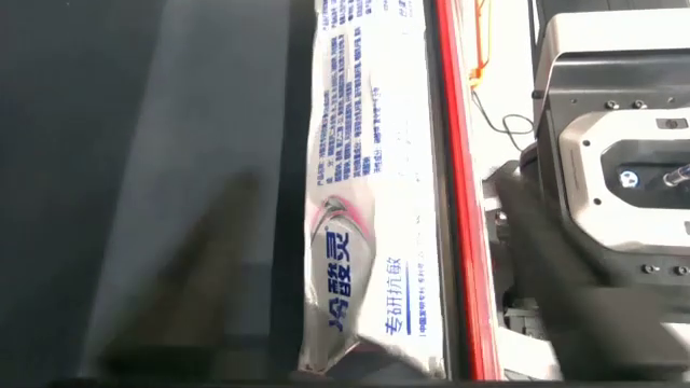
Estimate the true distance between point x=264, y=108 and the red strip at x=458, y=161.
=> ~9.7 centimeters
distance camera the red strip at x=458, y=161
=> ~16.4 centimeters
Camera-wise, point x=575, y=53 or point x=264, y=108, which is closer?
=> point x=264, y=108
